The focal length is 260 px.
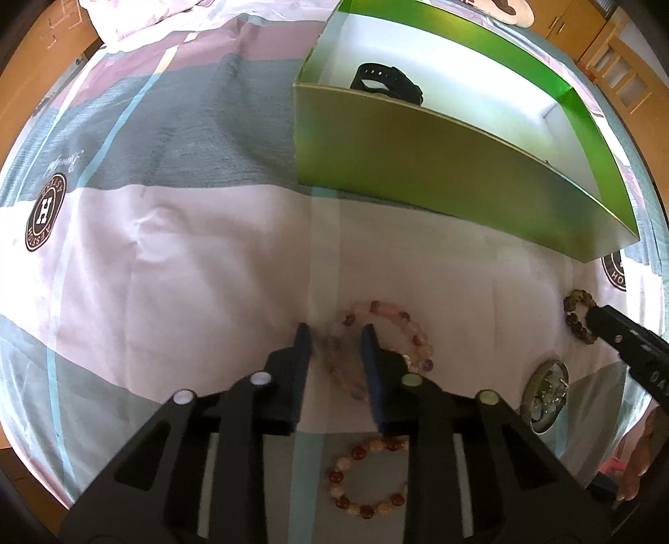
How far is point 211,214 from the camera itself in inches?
5.16

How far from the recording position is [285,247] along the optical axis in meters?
0.131

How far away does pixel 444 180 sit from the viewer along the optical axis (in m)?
0.116

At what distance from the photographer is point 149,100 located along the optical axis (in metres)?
0.154

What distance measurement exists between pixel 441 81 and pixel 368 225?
18.6 cm

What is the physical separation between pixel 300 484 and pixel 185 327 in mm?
105

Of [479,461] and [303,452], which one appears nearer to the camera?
[479,461]

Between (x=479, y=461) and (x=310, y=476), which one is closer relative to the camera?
(x=479, y=461)

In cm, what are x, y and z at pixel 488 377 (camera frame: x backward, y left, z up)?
(-12.5, -9.2, -6.7)

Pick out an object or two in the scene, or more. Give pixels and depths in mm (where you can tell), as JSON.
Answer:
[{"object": "open green box", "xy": [418, 159], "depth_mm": 105}, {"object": "dark bracelet", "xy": [573, 318]}, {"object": "pale pink bead bracelet", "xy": [401, 320]}, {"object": "red-orange bead bracelet", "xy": [368, 477]}, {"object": "black watch band", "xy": [386, 82]}]

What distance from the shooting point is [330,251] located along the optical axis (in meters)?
0.134

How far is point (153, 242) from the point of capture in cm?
12.3

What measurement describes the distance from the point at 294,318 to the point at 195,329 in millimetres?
53

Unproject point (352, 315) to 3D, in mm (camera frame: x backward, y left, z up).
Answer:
(-127, -9, -24)

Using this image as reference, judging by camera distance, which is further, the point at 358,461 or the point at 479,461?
the point at 358,461

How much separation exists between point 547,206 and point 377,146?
0.105m

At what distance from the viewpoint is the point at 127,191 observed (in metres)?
0.129

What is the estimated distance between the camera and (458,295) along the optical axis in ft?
0.444
